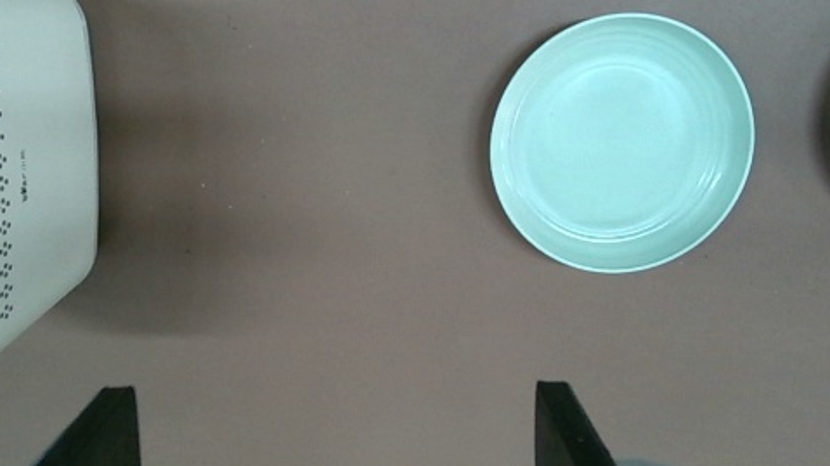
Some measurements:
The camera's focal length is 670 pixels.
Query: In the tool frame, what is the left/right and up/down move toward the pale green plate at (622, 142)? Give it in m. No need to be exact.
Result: right 0.19, up 0.03
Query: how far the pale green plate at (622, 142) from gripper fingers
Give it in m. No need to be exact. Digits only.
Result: 0.41
